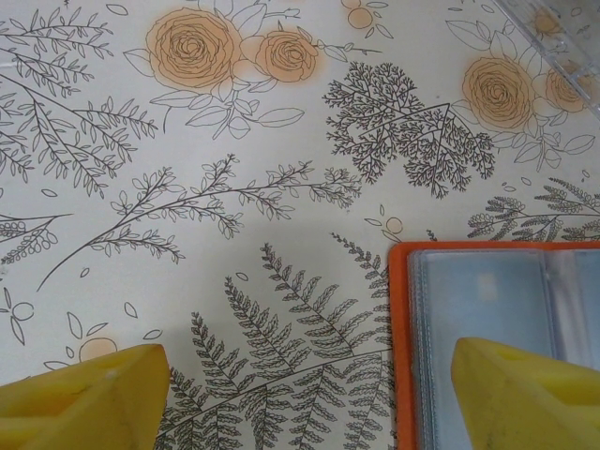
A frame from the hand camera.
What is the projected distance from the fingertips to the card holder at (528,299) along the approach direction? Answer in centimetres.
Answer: Roughly 5.2 cm.
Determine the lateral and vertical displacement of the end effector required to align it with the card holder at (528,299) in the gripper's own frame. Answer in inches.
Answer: It's 3.6 in right and 0.8 in down.
